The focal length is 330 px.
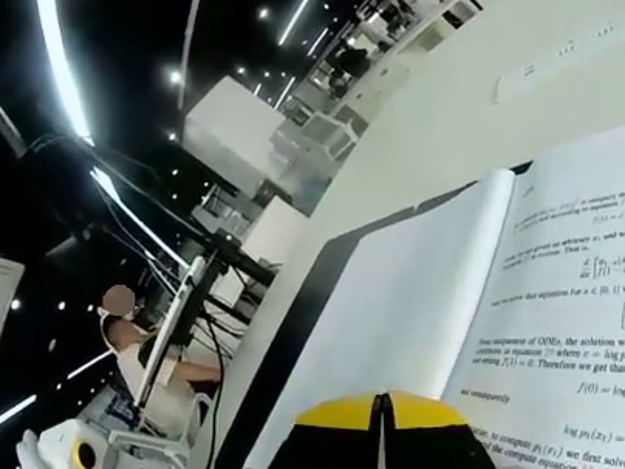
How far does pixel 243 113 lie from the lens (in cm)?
441.4

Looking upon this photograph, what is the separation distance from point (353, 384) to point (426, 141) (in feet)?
0.891

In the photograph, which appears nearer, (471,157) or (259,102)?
(471,157)

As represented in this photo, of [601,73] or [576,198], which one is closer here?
[576,198]

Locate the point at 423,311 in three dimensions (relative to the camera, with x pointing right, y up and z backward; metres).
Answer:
(0.056, -0.039, -0.156)

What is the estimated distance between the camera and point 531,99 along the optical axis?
19.2 cm

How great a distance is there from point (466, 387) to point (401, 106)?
0.586 meters

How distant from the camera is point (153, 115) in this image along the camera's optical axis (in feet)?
12.627

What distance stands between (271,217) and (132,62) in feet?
8.656

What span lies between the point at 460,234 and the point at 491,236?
0.092ft

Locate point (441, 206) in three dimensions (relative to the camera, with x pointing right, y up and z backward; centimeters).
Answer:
(8.8, 2.0, -21.2)

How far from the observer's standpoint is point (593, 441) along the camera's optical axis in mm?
47

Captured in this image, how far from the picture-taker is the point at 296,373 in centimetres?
26.1

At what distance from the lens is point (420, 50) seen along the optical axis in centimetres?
223.1

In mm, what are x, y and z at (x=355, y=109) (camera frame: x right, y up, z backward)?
(345, 1120, -2750)

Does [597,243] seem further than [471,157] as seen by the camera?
No

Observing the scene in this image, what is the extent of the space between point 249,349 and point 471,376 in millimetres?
412

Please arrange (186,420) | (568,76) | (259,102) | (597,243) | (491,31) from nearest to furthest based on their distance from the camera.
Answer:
(597,243), (568,76), (491,31), (186,420), (259,102)

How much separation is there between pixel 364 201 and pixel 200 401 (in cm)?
147.9

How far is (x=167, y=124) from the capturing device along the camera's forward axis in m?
4.248

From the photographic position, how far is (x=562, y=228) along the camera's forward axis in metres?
0.099

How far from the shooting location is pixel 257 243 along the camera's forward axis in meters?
1.961

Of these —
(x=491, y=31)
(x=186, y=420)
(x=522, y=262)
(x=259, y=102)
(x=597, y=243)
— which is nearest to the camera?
(x=597, y=243)
